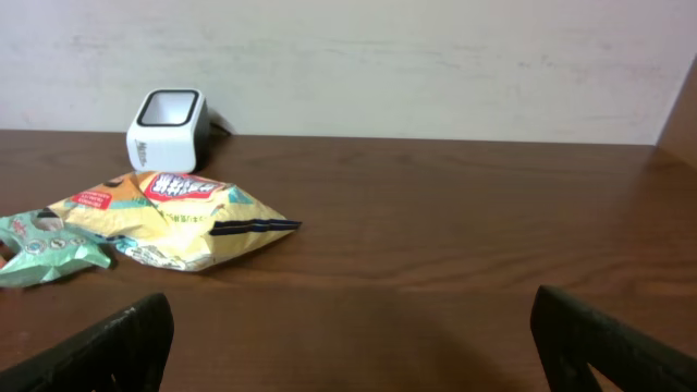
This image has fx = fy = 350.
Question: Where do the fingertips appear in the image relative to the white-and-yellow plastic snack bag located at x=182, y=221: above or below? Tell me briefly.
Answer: The fingertips appear below the white-and-yellow plastic snack bag located at x=182, y=221 in the image.

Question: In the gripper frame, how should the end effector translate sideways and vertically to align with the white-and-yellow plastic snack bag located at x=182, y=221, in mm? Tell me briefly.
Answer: You'd move 152 millimeters left and 87 millimeters down.

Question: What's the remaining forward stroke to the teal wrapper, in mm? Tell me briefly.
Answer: The teal wrapper is 189 millimeters ahead.

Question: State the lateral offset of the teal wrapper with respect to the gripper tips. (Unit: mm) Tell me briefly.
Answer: Close to 258 millimeters left.

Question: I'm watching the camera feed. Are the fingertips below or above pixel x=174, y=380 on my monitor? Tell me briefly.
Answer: In the picture, the fingertips are above pixel x=174, y=380.

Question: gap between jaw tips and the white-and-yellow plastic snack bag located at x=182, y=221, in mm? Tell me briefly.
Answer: 276 millimeters, roughly.

